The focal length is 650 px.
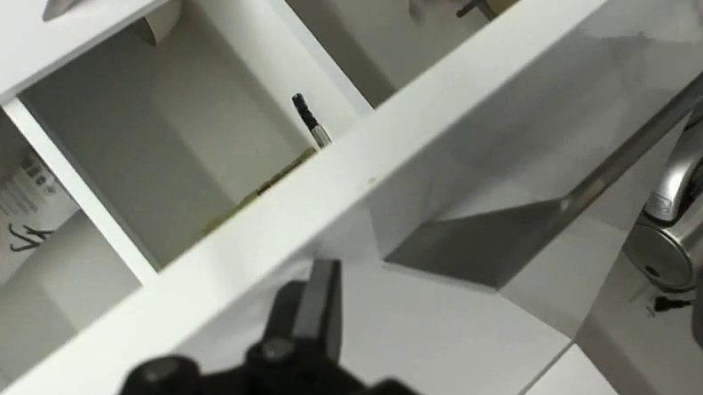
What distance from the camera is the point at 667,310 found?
1.012 meters

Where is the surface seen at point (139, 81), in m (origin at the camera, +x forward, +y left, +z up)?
(0.954, 0.301, 0.166)

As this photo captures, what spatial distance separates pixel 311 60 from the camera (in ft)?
2.340

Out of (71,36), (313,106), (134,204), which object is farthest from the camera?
(134,204)

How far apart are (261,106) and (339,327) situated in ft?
2.795

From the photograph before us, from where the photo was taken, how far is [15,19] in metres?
0.644

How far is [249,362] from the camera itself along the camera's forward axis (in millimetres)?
114

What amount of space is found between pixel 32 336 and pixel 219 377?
852 mm

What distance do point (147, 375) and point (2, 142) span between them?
33.96 inches

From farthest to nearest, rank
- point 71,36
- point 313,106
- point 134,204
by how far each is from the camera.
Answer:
1. point 134,204
2. point 313,106
3. point 71,36

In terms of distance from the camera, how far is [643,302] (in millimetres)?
1013

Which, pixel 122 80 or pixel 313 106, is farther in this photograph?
pixel 122 80

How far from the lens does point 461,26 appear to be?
1089 mm

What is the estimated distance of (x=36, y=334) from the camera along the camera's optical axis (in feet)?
2.831

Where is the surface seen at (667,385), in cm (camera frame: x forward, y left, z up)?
(100.2, -50.2, -29.9)

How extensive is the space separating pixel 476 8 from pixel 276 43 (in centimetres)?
46.2

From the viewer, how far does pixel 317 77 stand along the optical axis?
28.76 inches

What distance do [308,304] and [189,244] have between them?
81.6 cm

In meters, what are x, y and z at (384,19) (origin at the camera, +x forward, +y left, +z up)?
(1.075, -0.056, 0.292)

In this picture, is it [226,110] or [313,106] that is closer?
[313,106]

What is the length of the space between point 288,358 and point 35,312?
0.857 metres

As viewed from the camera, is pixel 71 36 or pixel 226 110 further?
pixel 226 110

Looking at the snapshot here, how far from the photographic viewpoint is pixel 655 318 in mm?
1009
